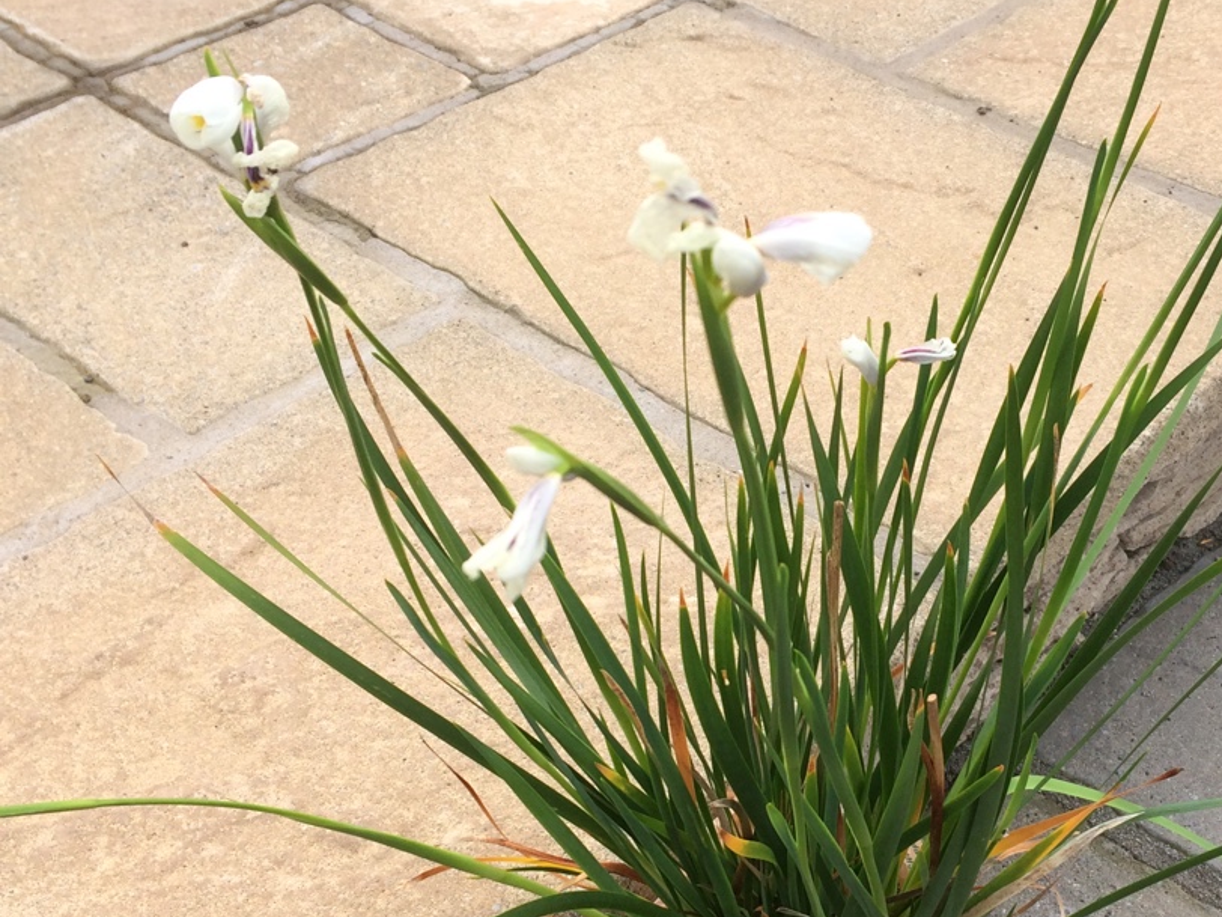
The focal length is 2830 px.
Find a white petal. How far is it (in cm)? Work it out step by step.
Location: (816, 241)
Edges: (751, 241), (872, 240)
Size in pixels = sqrt((872 - 751)^2 + (241 - 240)^2) = 121 px
Real size ≈ 4.2 cm
Depth = focal length * real size / size in pixels = 2830 * 4.2 / 121 = 98.2 cm
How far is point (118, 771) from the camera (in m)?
1.556
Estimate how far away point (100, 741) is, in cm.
157.7
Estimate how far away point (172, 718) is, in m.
1.592
